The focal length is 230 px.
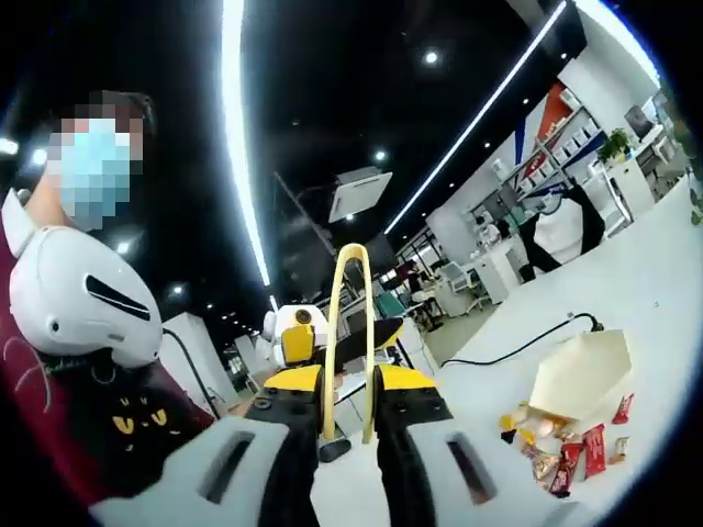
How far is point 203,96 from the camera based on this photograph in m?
1.249

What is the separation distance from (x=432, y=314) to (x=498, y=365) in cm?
437.2

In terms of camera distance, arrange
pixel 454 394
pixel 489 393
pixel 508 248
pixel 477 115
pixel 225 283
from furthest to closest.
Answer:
pixel 225 283 → pixel 508 248 → pixel 477 115 → pixel 454 394 → pixel 489 393

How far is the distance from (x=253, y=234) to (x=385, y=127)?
2.250 meters

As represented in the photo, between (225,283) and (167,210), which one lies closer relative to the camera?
(167,210)

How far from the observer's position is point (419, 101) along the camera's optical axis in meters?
2.389

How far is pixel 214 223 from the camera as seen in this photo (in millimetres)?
2681

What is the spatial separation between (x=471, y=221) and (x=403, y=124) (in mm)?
3202

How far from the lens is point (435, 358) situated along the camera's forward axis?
2.610m

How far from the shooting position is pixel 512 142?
359.7cm

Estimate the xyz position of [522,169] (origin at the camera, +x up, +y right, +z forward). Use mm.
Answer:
(1952, 3677, 3579)

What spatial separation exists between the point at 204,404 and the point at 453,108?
6.390 m

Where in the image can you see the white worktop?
[659, 275]

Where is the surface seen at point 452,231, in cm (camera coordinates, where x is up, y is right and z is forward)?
(77.0, 259.7, 536.9)

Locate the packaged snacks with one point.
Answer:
(571, 449)

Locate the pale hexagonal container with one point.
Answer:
[580,373]

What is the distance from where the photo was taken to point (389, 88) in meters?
2.049

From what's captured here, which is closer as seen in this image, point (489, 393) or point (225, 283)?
point (489, 393)

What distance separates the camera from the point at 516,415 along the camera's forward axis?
0.240 m

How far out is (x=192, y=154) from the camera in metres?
1.681
